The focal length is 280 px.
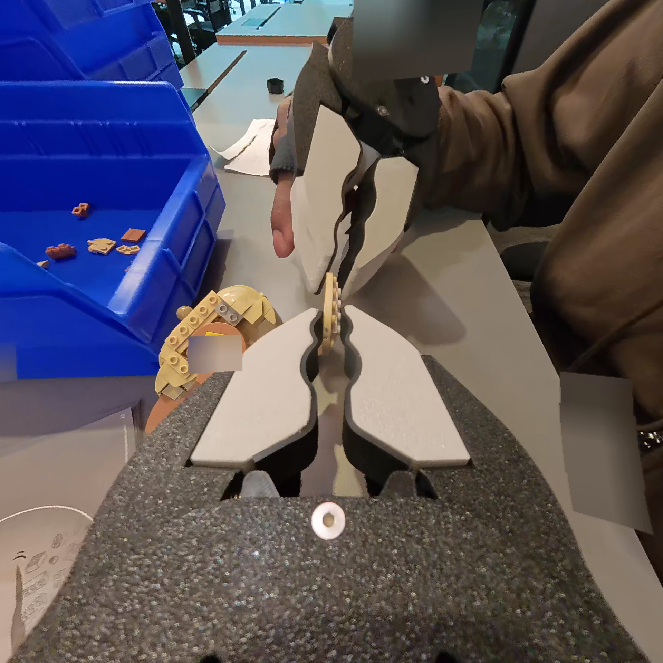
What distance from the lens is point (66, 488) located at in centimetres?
16.7

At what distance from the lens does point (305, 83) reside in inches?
5.45

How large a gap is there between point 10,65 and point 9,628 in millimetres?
378

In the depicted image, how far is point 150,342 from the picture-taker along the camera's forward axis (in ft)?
0.552

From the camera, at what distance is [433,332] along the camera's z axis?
0.787ft

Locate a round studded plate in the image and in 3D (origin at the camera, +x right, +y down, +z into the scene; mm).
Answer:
(329, 315), at (-1, -7, 124)

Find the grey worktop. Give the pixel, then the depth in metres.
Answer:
[448,272], 0.283 metres

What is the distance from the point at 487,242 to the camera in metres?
0.313

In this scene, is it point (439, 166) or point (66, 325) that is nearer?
point (66, 325)

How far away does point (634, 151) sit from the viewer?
0.650 ft

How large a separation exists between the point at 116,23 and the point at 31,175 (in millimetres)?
169

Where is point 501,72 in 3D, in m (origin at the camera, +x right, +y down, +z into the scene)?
(0.385, -0.587, 0.631)

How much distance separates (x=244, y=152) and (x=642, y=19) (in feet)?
1.433

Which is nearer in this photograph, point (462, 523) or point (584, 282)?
point (462, 523)

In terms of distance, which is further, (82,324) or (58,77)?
(58,77)

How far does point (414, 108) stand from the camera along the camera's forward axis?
0.526 ft

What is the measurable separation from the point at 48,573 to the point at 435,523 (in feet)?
0.672

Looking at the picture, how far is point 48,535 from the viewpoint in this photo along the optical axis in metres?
0.152

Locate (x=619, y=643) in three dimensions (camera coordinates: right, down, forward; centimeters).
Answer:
(4.2, 4.5, 4.0)
